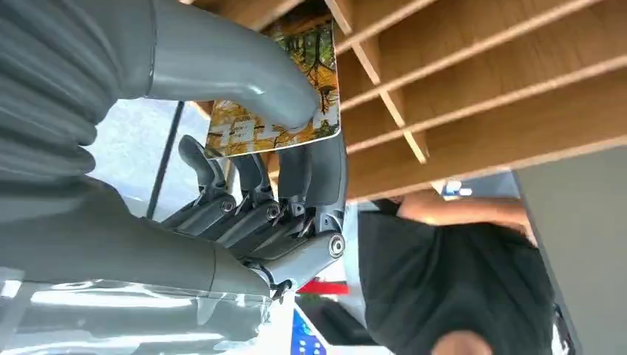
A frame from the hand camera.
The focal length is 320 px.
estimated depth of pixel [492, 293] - 62.6 cm
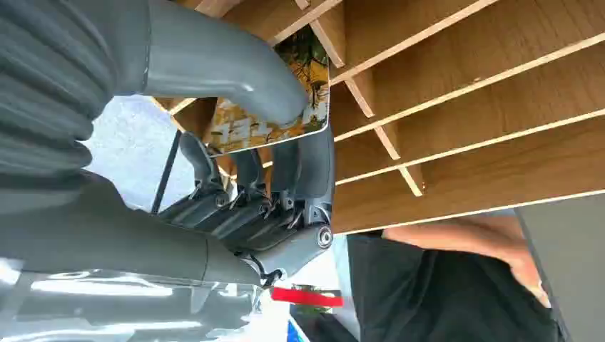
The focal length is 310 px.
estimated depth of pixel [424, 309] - 61.7 cm
